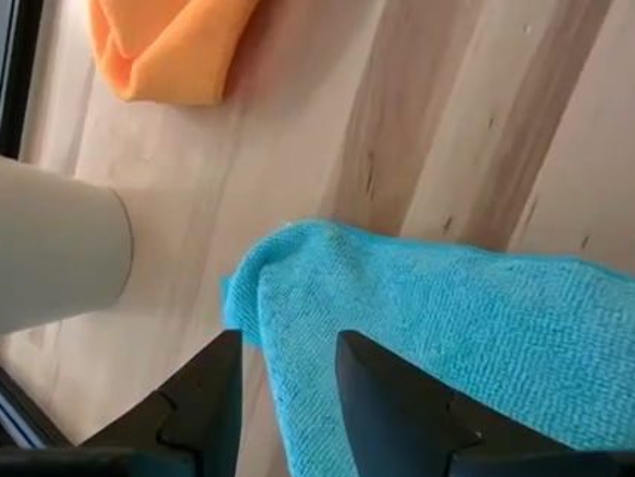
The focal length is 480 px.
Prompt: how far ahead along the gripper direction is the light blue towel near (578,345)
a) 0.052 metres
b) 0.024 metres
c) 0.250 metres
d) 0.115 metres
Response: b

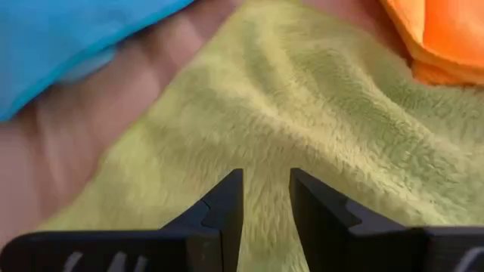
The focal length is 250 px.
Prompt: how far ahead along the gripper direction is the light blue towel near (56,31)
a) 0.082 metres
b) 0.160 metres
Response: a

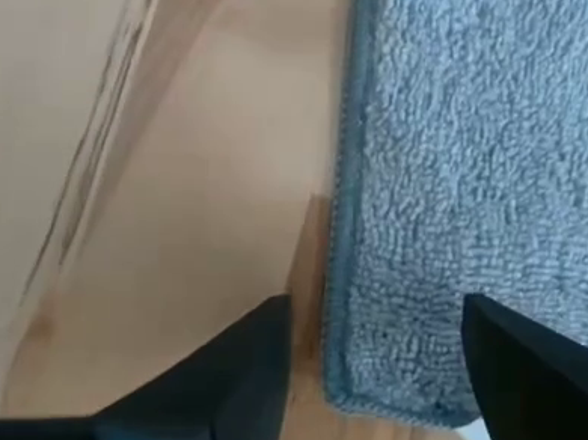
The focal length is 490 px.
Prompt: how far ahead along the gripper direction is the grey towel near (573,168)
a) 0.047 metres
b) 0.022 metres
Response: b

